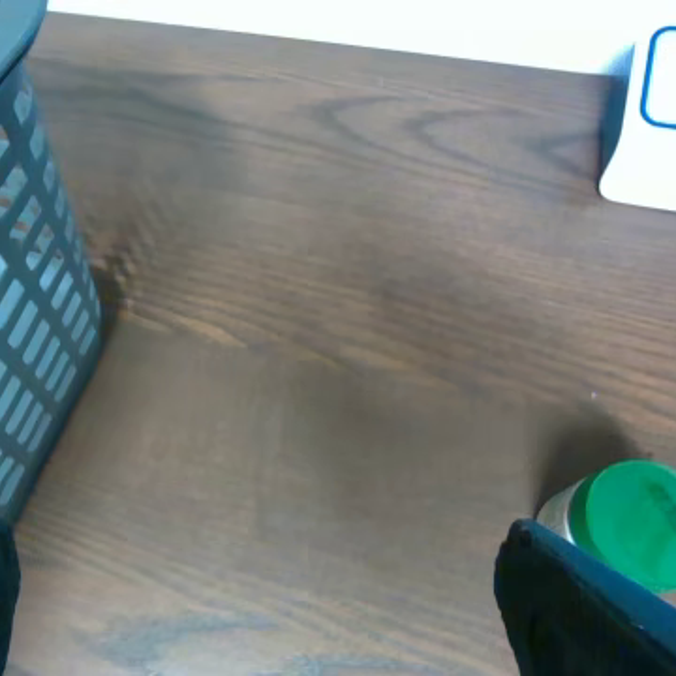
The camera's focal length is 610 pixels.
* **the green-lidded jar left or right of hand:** Right
